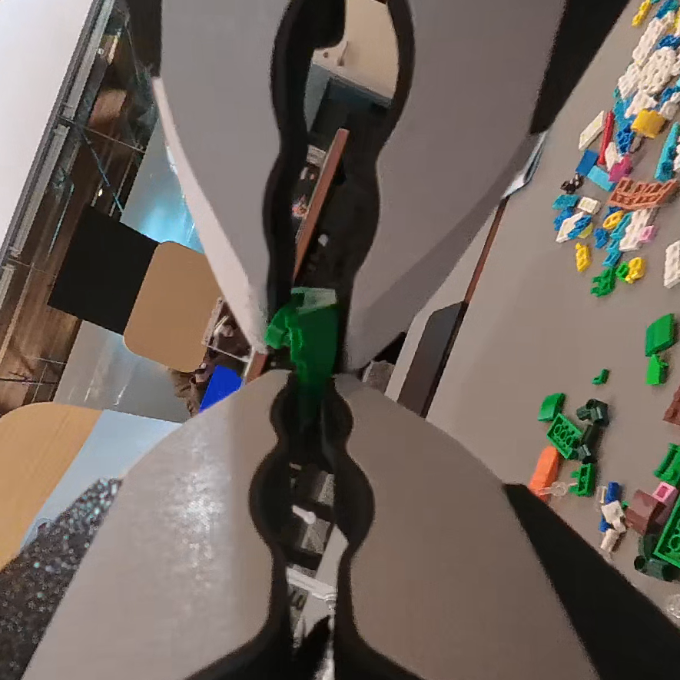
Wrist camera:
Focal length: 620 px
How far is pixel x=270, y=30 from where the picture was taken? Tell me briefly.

In camera coordinates, pixel x=270, y=30 has a depth of 109 millimeters.

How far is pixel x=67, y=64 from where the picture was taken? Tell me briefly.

In camera coordinates, pixel x=67, y=64 has a depth of 3955 millimeters.

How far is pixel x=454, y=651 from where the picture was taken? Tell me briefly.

In camera coordinates, pixel x=454, y=651 has a depth of 67 millimeters.

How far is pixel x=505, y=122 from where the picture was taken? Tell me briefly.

In camera coordinates, pixel x=505, y=122 has a depth of 107 millimeters.

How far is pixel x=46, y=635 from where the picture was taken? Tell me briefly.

In camera coordinates, pixel x=46, y=635 has a depth of 65 millimeters.

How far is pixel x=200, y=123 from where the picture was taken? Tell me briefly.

In camera coordinates, pixel x=200, y=123 has a depth of 114 millimeters.

